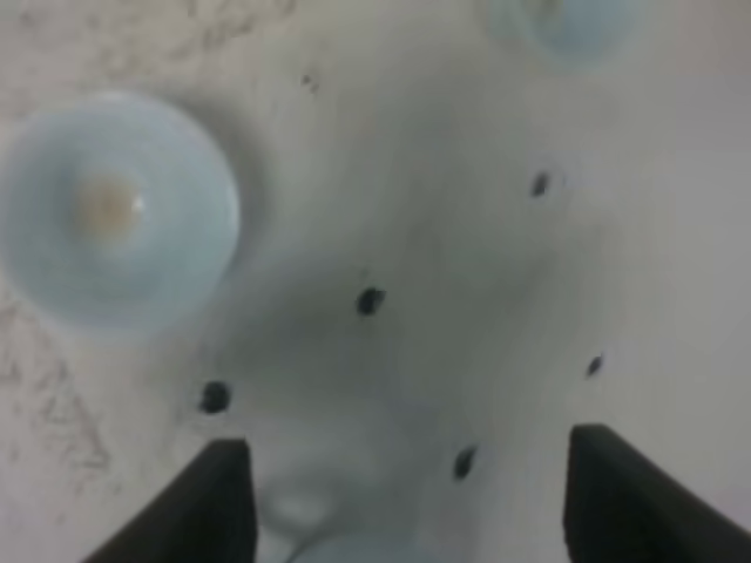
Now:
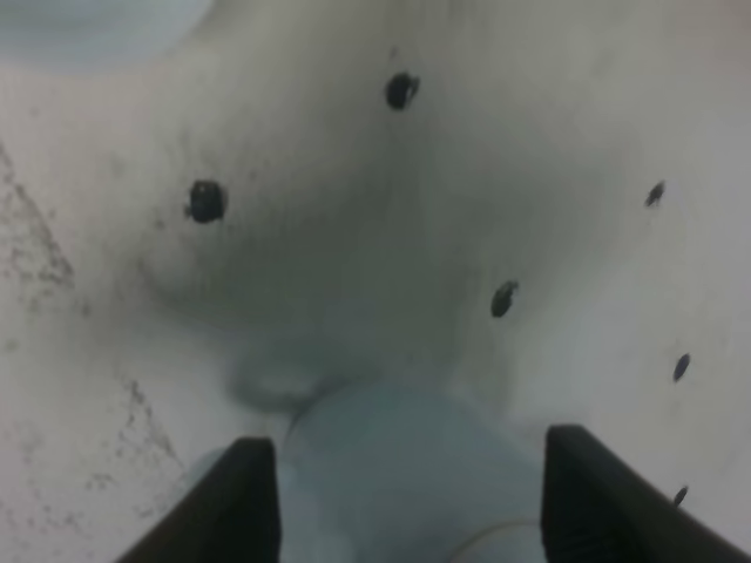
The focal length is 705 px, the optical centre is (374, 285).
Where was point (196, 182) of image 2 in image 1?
[208, 383]
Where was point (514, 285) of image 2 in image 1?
[474, 448]
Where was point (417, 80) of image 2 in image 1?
[382, 292]
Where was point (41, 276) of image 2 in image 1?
[87, 463]
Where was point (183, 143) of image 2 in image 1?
[199, 355]
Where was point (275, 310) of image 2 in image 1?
[269, 480]
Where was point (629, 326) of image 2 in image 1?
hidden
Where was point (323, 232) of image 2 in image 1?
[308, 414]
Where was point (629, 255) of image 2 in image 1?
[576, 417]
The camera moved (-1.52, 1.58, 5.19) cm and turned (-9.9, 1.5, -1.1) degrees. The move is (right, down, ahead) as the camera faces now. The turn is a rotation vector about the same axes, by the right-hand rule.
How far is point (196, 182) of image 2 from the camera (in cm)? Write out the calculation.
Match in image 1: (208, 383)
Lens distortion: small
Corrected for the turn = (208, 383) rotated by (9.9, -1.5, 1.1) degrees = (189, 257)
Parallax in y = 257 - 182 = 75 px
Pixels from centre = 257 - 285 = -28 px
Depth = (focal length * move down - pixels from centre * move ahead) / parallax = (705 * 1.58 - (-28) * 5.19) / 75 = (1113.9 - (-145.32)) / 75 = 1259.22 / 75 = 16.8 cm
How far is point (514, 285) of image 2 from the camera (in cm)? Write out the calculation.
Match in image 1: (474, 448)
Lens distortion: small
Corrected for the turn = (474, 448) rotated by (9.9, -1.5, 1.1) degrees = (451, 325)
Parallax in x = 451 - 514 = -63 px
Pixels from centre = 451 - 374 = 77 px
Depth = (focal length * move right - pixels from centre * move ahead) / parallax = (705 * (-1.52) - 77 * 5.19) / (-63) = (-1071.6 - 399.63) / (-63) = -1471.23 / (-63) = 23.4 cm
